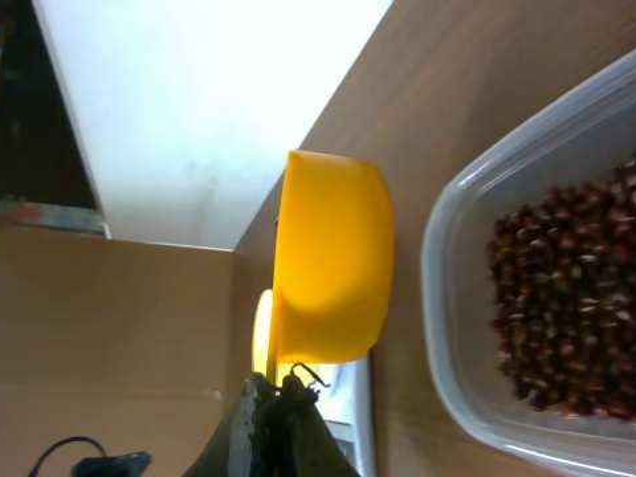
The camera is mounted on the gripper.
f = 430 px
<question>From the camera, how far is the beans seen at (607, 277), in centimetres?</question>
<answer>About 16.9 cm</answer>
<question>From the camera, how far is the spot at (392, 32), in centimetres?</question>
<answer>About 45.7 cm</answer>
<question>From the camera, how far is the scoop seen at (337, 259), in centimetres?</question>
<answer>About 10.8 cm</answer>
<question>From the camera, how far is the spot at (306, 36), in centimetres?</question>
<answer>About 50.3 cm</answer>
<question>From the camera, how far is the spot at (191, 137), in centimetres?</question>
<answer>About 70.5 cm</answer>
